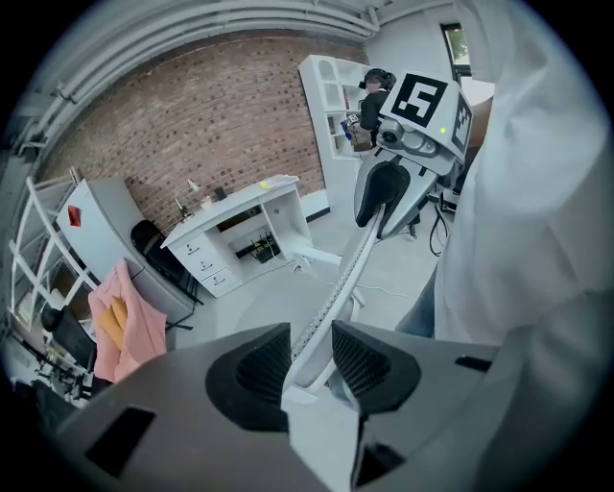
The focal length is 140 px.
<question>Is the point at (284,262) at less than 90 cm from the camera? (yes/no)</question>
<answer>no</answer>
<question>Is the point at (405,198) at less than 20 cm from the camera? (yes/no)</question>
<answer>yes</answer>
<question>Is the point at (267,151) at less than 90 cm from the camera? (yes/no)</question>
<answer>no</answer>
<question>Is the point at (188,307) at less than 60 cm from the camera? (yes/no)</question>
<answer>no</answer>
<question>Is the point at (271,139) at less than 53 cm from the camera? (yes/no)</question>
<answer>no</answer>
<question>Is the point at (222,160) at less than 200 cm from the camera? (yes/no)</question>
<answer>yes</answer>
